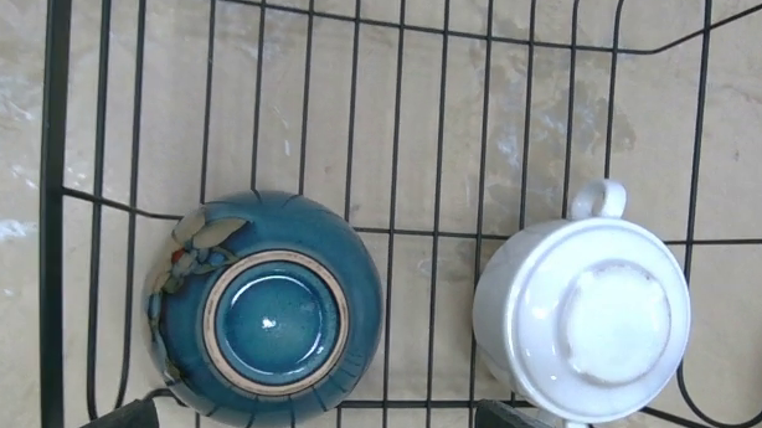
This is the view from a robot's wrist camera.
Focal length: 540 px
1. Suppose the right side of the image were blacked out. Would the bowl near (264, 294) be hidden? Answer in JSON.
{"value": "no"}
2. From the wrist camera's view, if the gripper slides left, is it moving away from or toward the cup? Answer in JSON.
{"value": "away from"}
3. If this photo were rotated a quarter turn clockwise, which part would the cup end up in, bottom or top? Answer in JSON.
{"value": "bottom"}
